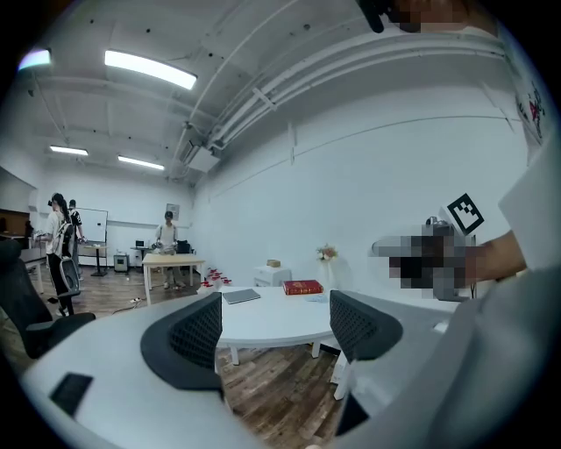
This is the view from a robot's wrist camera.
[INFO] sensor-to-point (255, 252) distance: 1.93 meters
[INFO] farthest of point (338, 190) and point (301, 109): Point (301, 109)
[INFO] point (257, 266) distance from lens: 1.88 meters
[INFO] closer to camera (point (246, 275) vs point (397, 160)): Point (397, 160)
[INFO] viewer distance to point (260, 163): 2.06 meters
